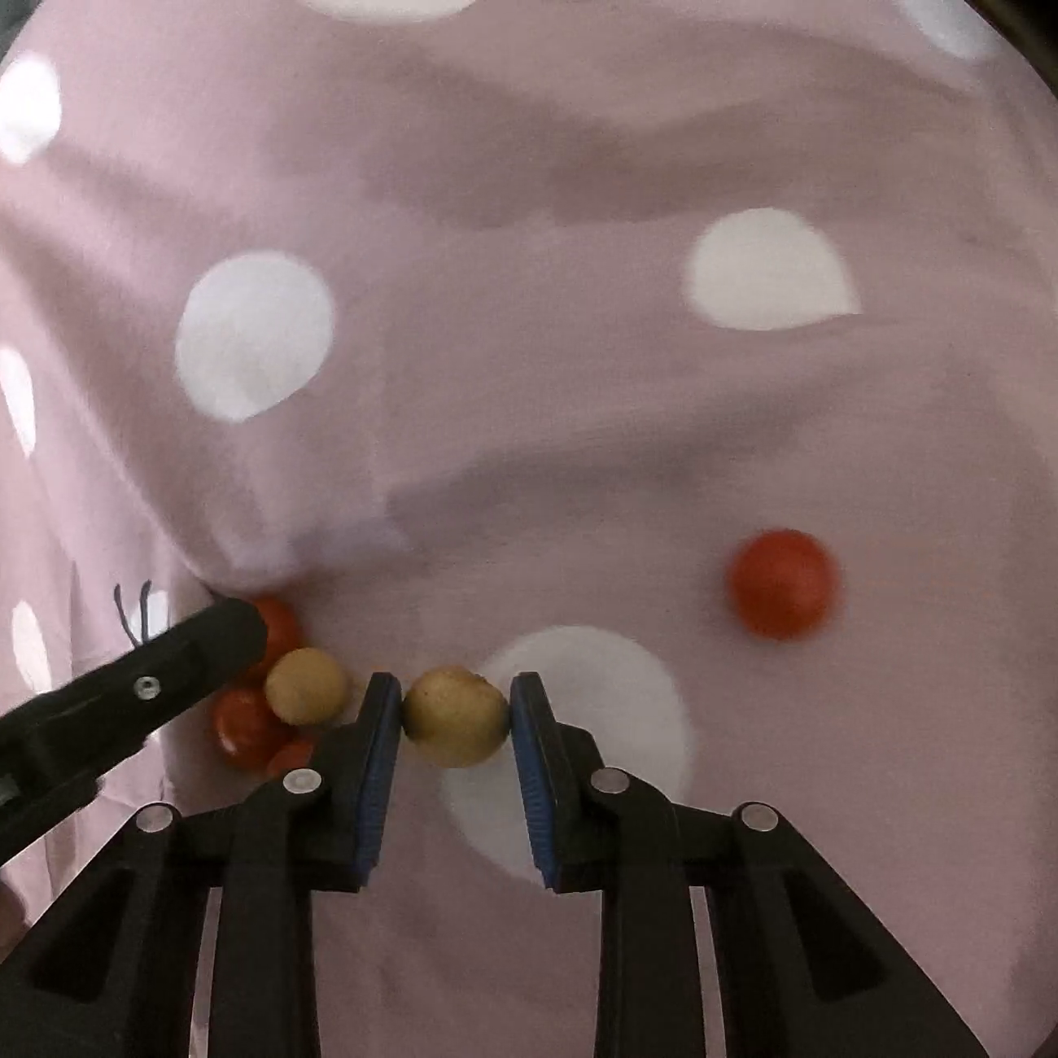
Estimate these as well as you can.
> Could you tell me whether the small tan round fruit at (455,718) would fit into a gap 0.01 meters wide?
nope
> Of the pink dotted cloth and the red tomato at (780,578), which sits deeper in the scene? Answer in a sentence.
It's the pink dotted cloth.
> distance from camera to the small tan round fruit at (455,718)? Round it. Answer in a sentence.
It's roughly 0.11 meters from the lens.
